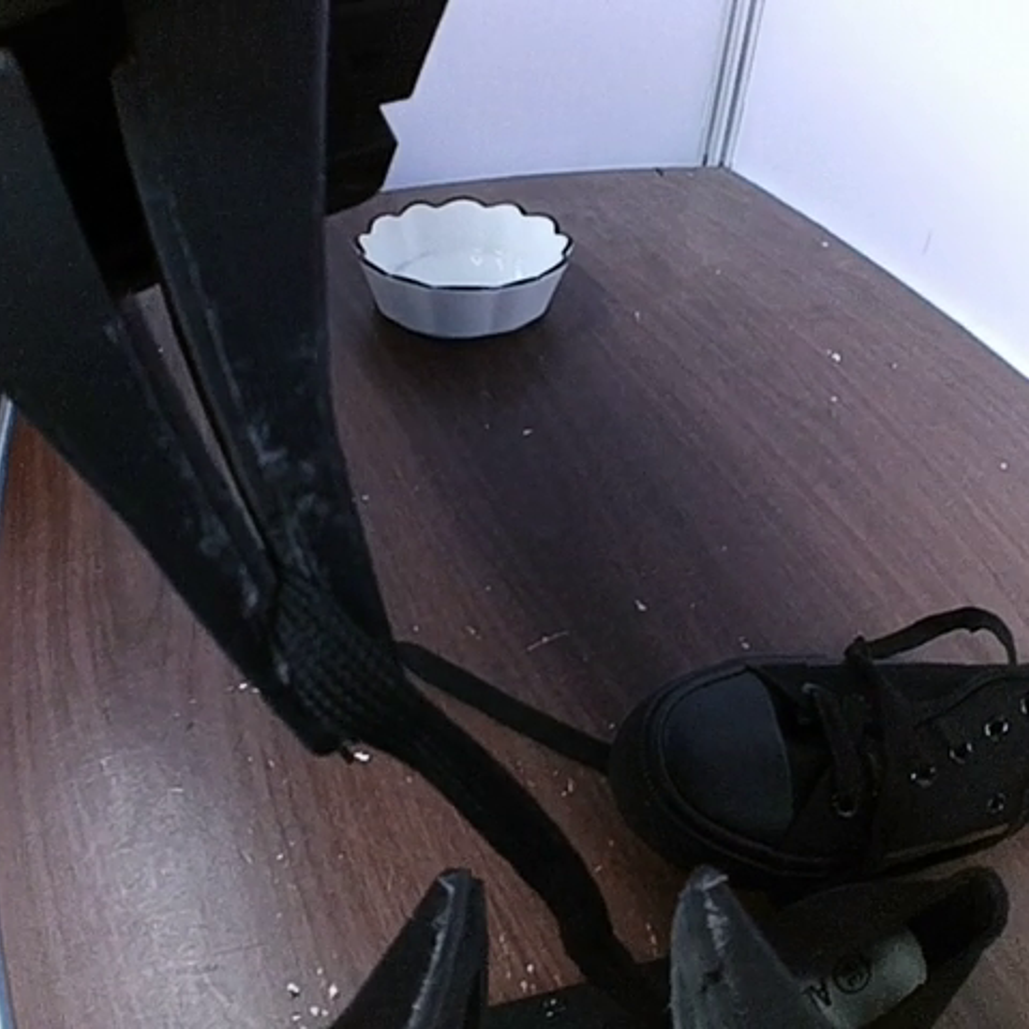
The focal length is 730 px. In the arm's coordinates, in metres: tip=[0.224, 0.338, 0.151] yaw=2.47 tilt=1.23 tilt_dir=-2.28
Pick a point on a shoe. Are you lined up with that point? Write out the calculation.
Shoe: pixel (787, 772)
Where the gripper would land if it went straight down: (537, 1001)
Gap right in the image: about 0.076 m
Gap up in the image: about 0.067 m
Image right, in the arm's axes = (cos(yaw), sin(yaw)) = (cos(2.47), sin(2.47)) = (-0.783, 0.622)
Image up, in the arm's axes = (-sin(yaw), cos(yaw)) = (-0.622, -0.783)
Move = gap right * image right + gap up * image up = 0.076 * (-0.783, 0.622) + 0.067 * (-0.622, -0.783) = (-0.101, -0.005) m
New position = tip + move = (0.224, 0.338) + (-0.101, -0.005) = (0.123, 0.333) m
Length of the move = sqrt((-0.101)^2 + (-0.005)^2) = 0.101 m
Lined up (within 0.02 m)? 0.101 >= 0.02, so no
